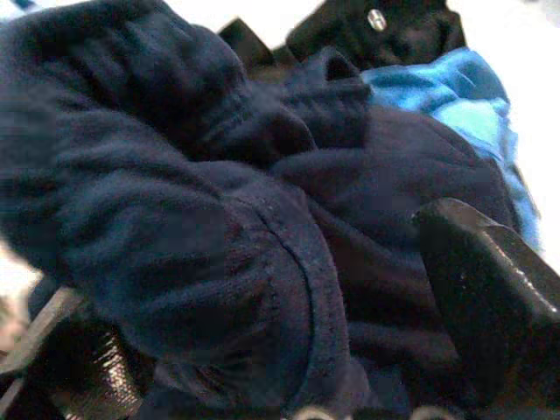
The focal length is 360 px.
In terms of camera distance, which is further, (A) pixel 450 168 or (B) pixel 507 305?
(A) pixel 450 168

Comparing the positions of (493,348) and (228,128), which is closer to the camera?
(493,348)

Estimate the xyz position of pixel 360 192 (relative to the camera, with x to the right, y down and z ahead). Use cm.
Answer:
(3.0, -0.5, 13.1)

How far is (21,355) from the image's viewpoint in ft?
0.191

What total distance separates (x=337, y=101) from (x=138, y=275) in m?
0.103

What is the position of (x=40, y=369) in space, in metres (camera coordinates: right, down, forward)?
(-0.039, 0.027, 0.059)

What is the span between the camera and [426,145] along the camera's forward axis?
6.08 inches

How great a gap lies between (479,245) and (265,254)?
0.145ft

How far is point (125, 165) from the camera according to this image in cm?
6.4

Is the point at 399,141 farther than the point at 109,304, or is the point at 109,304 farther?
the point at 399,141

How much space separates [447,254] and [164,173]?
65 millimetres

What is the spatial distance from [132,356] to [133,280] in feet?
0.053

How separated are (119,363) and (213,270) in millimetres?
25

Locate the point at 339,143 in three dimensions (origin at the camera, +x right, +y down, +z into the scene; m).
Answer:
(0.024, -0.024, 0.139)

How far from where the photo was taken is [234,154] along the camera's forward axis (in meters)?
0.114

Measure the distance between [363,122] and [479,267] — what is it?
85mm

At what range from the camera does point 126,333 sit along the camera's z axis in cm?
6.7

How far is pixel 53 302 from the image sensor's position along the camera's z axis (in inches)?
2.62

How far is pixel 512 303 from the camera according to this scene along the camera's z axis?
0.063m

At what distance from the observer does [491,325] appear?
68 millimetres

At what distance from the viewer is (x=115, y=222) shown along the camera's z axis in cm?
6.1
